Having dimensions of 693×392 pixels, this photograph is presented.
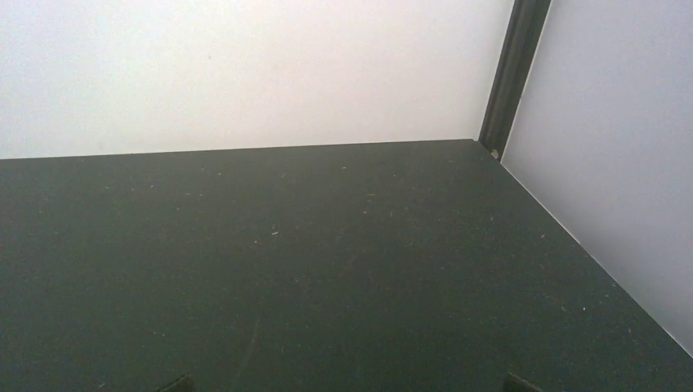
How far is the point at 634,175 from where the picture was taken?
322 millimetres

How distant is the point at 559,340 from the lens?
0.776ft

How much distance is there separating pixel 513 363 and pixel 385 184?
8.56 inches

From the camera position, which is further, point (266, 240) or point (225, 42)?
point (225, 42)

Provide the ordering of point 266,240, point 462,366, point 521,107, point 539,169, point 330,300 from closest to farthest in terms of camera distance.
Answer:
1. point 462,366
2. point 330,300
3. point 266,240
4. point 539,169
5. point 521,107

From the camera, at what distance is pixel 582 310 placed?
0.257 m

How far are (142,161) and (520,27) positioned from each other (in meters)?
0.492

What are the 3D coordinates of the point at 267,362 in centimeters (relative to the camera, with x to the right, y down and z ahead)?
(-4.7, 10.4, 22.1)

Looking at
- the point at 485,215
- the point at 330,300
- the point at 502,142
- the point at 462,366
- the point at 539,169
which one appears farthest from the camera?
the point at 502,142

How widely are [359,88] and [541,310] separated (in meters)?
0.333

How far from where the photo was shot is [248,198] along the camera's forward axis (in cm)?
37.0

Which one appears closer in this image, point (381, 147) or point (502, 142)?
point (381, 147)

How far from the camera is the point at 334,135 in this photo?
49.9cm

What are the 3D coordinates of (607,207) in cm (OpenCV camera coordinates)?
(26.7, 1.0, 35.2)

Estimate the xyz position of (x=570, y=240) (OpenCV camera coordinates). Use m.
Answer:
(0.209, 0.040, 0.322)

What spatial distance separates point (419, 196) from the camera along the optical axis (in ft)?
1.237

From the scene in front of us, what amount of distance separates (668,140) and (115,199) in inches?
20.21

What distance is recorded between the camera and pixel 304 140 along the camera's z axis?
49.7 centimetres

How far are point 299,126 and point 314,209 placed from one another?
173mm

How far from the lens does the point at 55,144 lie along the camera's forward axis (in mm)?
455

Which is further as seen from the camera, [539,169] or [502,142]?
[502,142]

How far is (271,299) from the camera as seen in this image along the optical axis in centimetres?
26.2

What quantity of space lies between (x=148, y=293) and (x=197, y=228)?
7.8 centimetres
